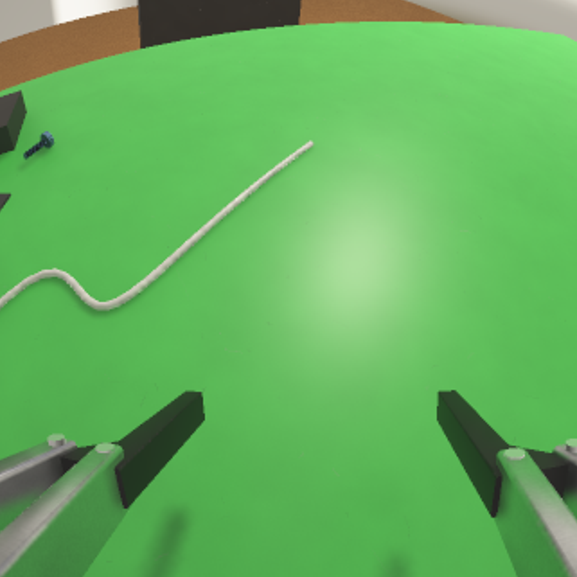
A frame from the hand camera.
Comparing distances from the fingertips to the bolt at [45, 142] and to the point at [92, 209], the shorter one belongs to the point at [92, 209].
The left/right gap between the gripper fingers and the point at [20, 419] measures 5 inches left.
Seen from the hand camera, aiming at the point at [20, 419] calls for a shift down.
